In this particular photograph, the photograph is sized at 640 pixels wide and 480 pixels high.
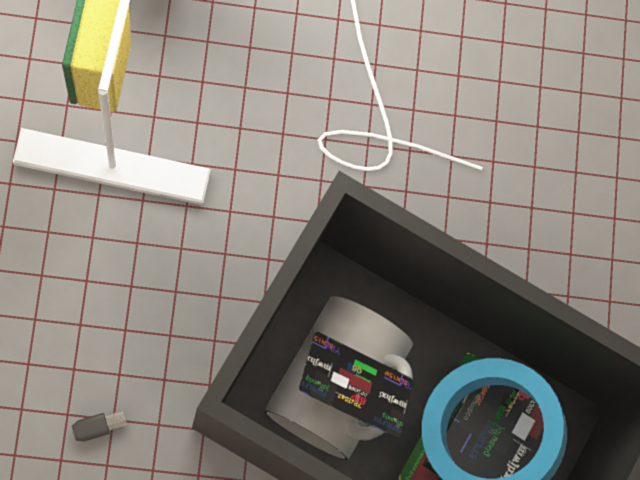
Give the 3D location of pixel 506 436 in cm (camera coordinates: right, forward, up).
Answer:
(14.2, 107.0, -15.0)

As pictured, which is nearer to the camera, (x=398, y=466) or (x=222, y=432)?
(x=222, y=432)

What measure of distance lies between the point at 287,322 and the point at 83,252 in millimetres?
178

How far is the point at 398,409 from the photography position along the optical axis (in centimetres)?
105.1

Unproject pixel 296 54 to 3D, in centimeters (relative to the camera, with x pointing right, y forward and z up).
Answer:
(-2.0, 121.6, 16.0)

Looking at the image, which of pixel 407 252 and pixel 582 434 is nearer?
pixel 407 252

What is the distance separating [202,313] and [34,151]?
0.19m

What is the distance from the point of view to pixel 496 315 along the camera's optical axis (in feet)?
3.60

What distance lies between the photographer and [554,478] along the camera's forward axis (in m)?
1.16

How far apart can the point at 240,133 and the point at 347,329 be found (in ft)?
0.69

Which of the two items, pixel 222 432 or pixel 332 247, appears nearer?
pixel 222 432

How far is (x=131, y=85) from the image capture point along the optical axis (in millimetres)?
1194

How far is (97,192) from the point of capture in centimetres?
117.1

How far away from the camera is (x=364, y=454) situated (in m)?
1.15

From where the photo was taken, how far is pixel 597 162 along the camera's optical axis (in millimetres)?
1226

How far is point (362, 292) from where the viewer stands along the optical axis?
1.18 meters

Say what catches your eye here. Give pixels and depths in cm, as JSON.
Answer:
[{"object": "plug", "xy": [97, 426], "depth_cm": 111.8}, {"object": "sponge", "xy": [94, 53], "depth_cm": 99.2}]

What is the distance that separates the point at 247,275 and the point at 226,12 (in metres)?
0.23
